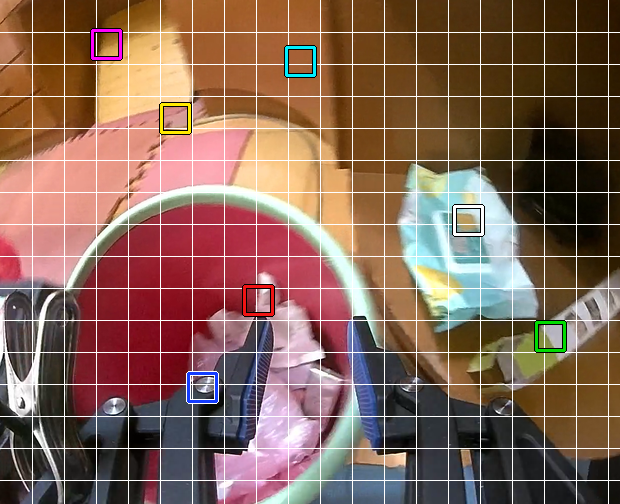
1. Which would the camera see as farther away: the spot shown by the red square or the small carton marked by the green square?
the spot shown by the red square
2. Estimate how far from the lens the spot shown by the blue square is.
It's about 78mm away.
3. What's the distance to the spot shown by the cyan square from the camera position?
Around 453mm.
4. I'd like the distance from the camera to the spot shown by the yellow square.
I'd say 814mm.
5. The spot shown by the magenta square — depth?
I'd say 806mm.
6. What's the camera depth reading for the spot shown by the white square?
Approximately 342mm.
